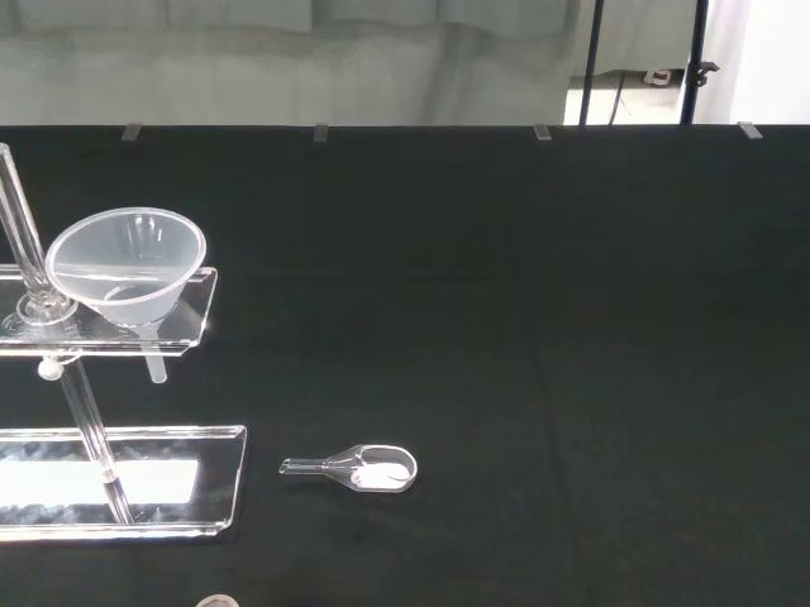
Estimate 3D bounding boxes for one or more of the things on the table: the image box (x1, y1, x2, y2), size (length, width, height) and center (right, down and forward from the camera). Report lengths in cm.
- clear plastic scoop: [280, 445, 418, 493], [10.4, 2.9, 2.0], [-4.3, 12.9, 59.7] cm

